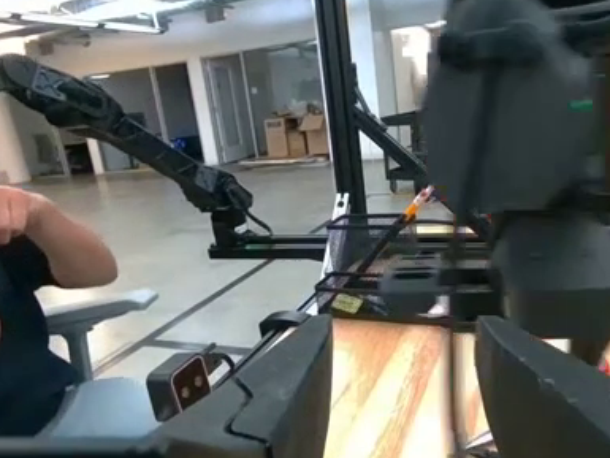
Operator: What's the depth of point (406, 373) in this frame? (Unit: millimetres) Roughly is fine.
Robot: about 469 millimeters
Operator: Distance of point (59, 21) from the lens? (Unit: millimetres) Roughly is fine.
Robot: about 5012 millimeters
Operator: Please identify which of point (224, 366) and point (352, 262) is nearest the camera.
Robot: point (224, 366)
